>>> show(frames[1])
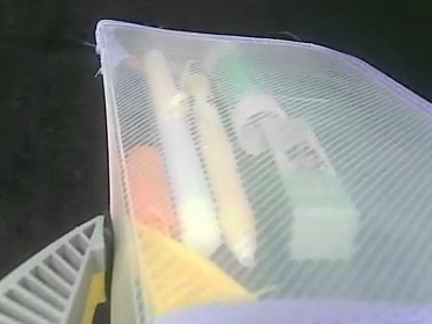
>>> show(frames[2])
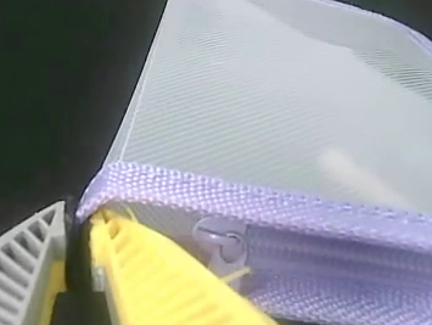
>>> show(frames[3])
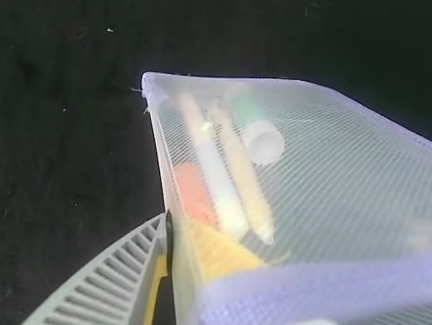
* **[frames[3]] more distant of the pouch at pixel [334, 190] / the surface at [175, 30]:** surface at [175, 30]
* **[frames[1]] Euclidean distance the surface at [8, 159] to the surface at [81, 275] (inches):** 7
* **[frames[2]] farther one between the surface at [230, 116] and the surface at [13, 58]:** surface at [13, 58]
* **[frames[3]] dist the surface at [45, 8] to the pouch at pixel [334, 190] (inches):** 8
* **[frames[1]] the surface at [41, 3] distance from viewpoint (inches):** 10
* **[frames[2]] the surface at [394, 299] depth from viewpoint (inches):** 6
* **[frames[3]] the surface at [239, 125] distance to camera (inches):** 9
